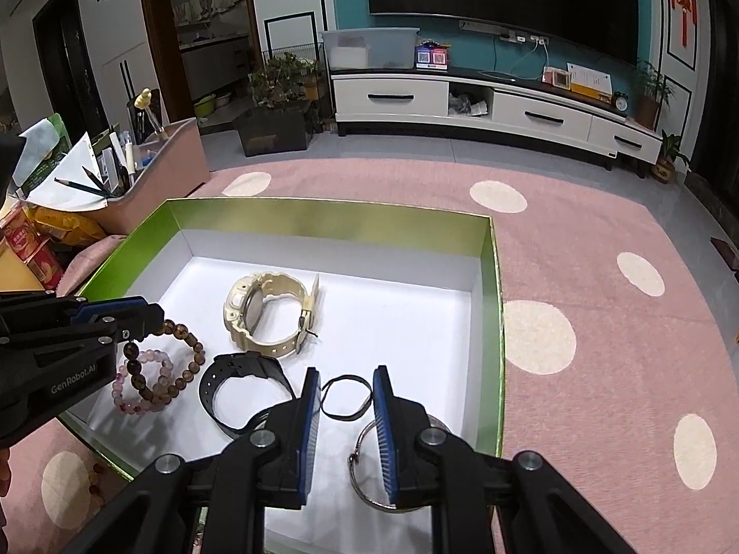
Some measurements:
the cream watch at (247, 298) width, estimated ... 63 mm
depth of the box at (409, 298) ... 246 mm
direct distance the box at (409, 298)–the cream watch at (247, 298) ... 121 mm
